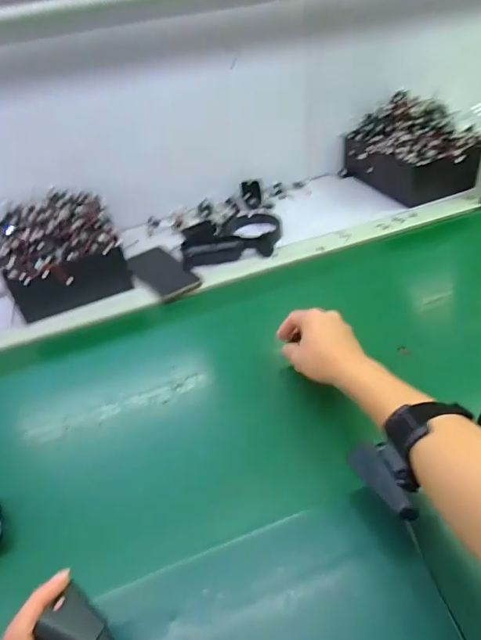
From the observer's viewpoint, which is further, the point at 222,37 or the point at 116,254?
the point at 222,37

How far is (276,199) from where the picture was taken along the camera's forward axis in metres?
0.952

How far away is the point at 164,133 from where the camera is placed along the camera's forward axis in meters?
1.096

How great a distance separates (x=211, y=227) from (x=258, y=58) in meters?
0.408

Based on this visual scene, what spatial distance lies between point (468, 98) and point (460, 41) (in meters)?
0.099

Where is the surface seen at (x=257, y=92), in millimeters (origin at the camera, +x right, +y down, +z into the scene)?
(36, -493, 988)

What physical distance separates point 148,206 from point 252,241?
1.578 ft

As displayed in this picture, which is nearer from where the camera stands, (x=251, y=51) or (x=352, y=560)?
(x=352, y=560)

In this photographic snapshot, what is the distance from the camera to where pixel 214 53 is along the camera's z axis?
969mm

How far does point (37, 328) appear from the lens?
706mm

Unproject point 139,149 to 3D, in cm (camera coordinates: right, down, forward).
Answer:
(-24.5, -41.4, 110.9)

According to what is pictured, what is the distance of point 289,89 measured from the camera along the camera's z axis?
95.1 centimetres

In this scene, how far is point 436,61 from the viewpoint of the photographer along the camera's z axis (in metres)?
0.851

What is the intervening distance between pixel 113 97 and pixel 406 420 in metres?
0.969

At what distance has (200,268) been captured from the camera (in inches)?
30.53

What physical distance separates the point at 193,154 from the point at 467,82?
2.009 ft

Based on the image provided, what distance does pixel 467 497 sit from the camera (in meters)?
0.319

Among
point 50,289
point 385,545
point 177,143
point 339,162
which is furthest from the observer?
point 177,143

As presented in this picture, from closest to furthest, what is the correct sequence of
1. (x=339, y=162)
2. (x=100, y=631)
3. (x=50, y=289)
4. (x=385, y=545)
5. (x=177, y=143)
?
(x=100, y=631) → (x=385, y=545) → (x=50, y=289) → (x=339, y=162) → (x=177, y=143)

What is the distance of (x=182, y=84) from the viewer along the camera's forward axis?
1.024 metres

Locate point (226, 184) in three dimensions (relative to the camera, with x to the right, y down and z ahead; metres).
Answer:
(-0.035, -0.346, 1.162)

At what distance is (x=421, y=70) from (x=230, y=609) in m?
0.940

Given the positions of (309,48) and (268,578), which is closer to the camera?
(268,578)
